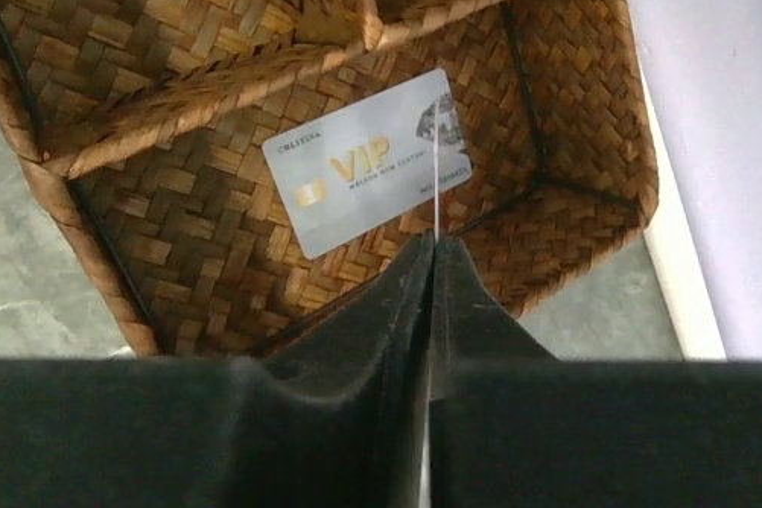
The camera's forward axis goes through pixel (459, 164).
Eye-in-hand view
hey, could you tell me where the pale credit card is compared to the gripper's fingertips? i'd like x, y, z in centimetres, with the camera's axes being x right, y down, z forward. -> -3.9, -1.9, 12.2
